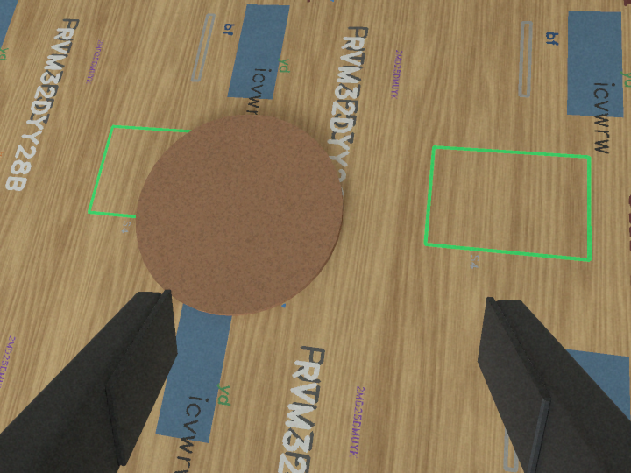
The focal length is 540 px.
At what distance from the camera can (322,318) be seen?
23.5cm

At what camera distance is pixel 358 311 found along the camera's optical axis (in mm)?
233

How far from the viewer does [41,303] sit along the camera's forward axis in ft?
0.84

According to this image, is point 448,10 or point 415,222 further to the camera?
point 448,10

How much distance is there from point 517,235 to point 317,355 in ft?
0.33

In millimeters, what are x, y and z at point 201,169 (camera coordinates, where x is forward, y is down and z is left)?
(261, -33, 56)

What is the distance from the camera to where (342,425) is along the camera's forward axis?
220 millimetres

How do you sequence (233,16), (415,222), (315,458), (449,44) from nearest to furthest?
1. (315,458)
2. (415,222)
3. (449,44)
4. (233,16)

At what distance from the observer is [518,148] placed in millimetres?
246

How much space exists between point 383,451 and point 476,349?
0.185 feet

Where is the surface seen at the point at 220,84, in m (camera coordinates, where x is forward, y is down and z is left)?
(0.279, -0.079, 0.049)

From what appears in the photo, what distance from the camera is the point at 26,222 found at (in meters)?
0.27

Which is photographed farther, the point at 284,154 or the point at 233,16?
the point at 233,16

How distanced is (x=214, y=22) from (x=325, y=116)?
3.44 inches

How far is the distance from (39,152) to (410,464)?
237 millimetres

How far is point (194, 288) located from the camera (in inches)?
9.56

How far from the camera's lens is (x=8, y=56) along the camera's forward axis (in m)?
0.30
